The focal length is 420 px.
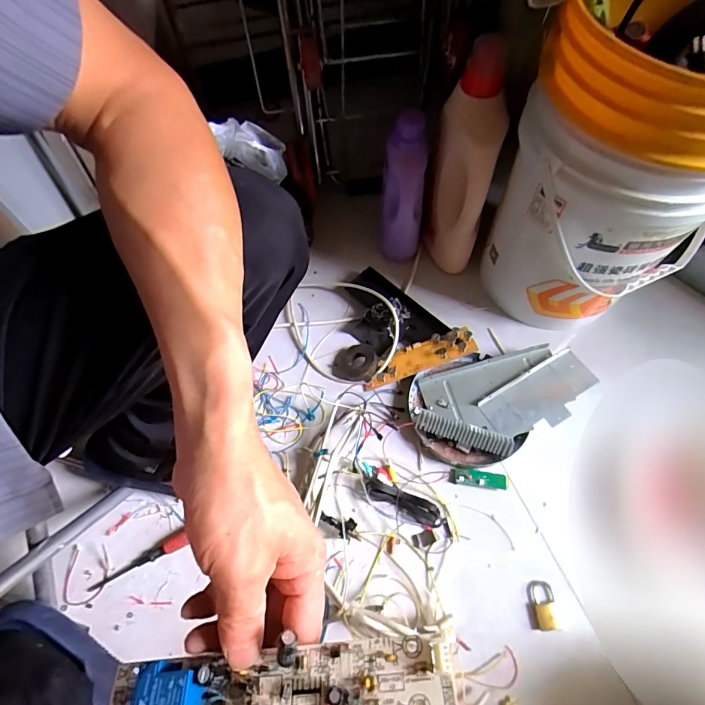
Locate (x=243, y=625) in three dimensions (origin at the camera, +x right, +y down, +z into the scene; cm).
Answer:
(-5.8, 14.5, 22.2)

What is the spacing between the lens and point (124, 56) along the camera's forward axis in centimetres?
24.8

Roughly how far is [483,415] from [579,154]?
399 millimetres

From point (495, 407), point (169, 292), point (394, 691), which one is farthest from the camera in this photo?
point (495, 407)

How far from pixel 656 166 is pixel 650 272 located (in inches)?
9.09

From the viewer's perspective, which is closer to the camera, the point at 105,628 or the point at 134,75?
the point at 134,75

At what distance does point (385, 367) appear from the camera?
2.460 feet

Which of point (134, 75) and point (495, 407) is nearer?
point (134, 75)

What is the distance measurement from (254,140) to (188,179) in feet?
1.475

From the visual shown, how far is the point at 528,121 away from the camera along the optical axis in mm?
606

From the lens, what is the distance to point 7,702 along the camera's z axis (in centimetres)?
42.1

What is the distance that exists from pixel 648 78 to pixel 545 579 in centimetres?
62.6

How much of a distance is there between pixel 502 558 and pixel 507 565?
0.036 ft

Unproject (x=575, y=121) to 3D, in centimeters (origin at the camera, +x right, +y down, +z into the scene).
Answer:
(26.4, -27.4, 49.6)

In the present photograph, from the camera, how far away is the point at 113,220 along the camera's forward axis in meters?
0.268

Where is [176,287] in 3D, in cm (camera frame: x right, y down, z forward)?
(-10.3, -3.8, 24.5)

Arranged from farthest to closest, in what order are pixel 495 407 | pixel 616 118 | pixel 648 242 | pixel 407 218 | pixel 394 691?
pixel 407 218 > pixel 495 407 > pixel 648 242 > pixel 616 118 > pixel 394 691

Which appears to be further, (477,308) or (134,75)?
(477,308)

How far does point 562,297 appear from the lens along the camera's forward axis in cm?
70.5

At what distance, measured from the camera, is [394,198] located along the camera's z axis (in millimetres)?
792

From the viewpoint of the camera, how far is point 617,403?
2.750 feet

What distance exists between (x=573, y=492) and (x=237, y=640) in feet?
2.110

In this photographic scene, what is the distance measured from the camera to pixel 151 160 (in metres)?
0.249
